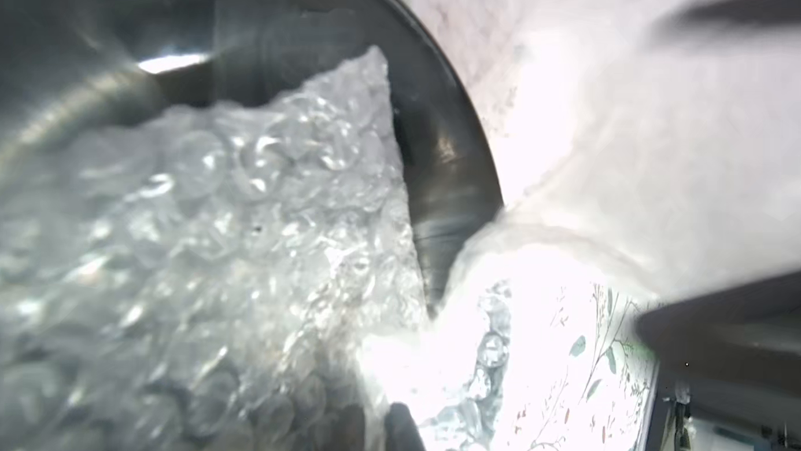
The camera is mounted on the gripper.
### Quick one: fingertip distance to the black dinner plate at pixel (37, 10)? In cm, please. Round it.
10

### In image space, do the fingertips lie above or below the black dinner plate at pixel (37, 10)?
below

